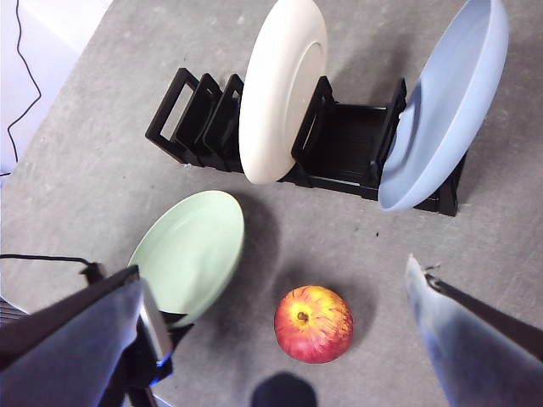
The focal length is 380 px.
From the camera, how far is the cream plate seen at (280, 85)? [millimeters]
335 mm

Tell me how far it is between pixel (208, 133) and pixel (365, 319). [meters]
0.291 m

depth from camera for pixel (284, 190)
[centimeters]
49.5 cm

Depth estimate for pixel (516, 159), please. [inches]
15.2 in

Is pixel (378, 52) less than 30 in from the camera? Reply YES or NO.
YES

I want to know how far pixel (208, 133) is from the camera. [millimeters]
490 mm

